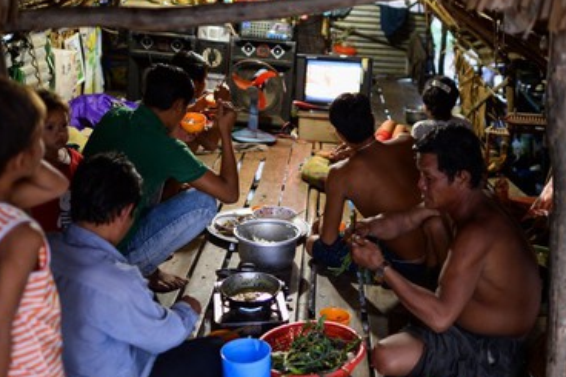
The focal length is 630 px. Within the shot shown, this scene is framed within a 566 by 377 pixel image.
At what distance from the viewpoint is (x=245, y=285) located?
4259 millimetres

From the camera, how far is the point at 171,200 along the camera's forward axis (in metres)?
4.77

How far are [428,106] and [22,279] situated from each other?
5.12m

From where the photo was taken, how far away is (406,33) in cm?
1935

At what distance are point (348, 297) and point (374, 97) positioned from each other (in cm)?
1280

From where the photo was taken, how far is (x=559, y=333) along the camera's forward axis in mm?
2993

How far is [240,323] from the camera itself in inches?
155

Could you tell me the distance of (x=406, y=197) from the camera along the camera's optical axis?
468 cm

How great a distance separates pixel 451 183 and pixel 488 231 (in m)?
0.37

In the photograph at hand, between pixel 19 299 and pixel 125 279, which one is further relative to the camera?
pixel 125 279

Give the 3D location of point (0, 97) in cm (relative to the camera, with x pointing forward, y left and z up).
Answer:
(219, 98, 31)

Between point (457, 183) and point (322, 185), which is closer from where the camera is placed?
point (457, 183)

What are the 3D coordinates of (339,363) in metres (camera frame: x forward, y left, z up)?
(3.57, -0.32, -0.99)

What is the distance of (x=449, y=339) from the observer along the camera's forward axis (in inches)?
141

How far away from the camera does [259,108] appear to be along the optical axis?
28.8 ft

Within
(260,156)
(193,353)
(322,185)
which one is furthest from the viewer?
(260,156)

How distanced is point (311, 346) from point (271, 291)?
0.66 m

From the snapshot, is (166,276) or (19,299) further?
(166,276)

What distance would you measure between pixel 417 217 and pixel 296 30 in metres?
6.31

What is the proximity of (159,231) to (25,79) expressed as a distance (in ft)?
12.4

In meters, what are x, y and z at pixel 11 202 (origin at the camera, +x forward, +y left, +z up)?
(2.49, 1.07, -0.05)

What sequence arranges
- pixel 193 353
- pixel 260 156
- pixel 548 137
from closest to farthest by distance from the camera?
pixel 548 137 → pixel 193 353 → pixel 260 156

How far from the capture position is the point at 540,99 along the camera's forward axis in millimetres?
8897
